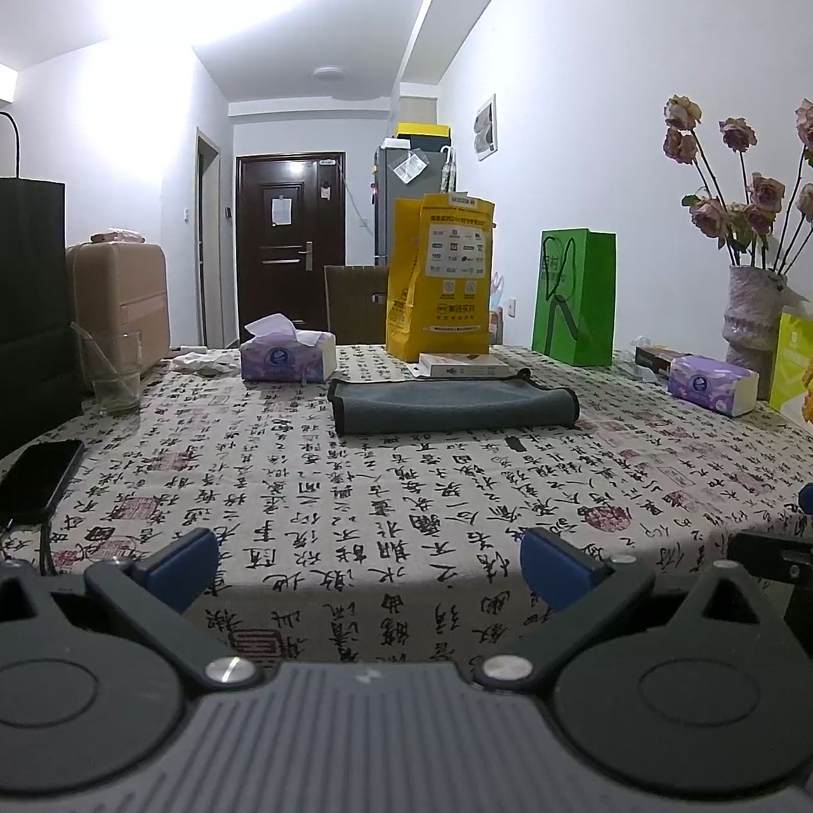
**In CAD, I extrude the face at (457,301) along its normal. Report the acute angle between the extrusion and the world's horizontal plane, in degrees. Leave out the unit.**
6

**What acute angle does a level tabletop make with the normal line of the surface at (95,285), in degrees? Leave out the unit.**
5

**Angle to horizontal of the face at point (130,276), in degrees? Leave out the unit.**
89

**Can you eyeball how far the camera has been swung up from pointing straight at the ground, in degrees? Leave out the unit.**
72

